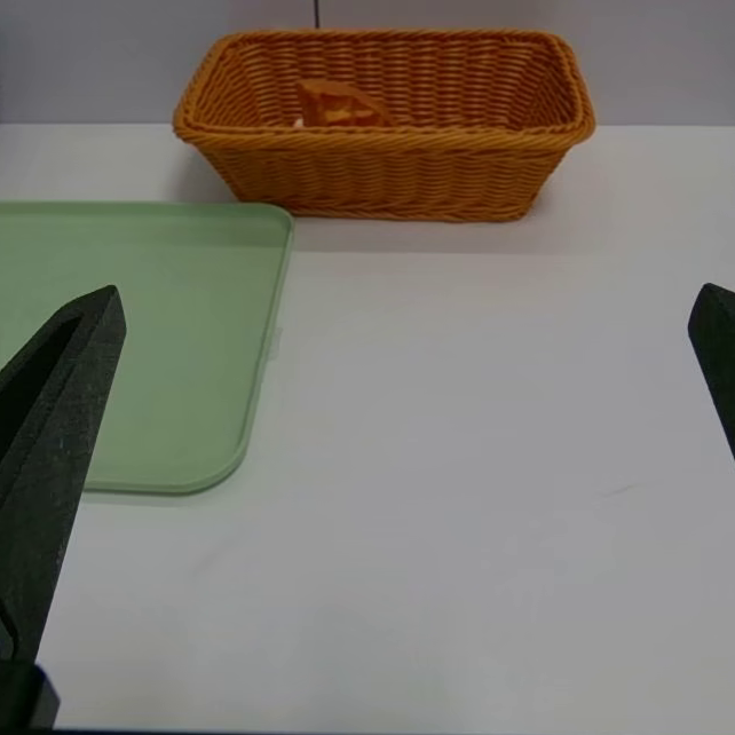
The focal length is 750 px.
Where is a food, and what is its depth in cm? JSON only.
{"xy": [337, 105], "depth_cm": 53.9}
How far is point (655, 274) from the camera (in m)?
0.505
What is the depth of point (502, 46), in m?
0.609
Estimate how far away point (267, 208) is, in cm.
56.2
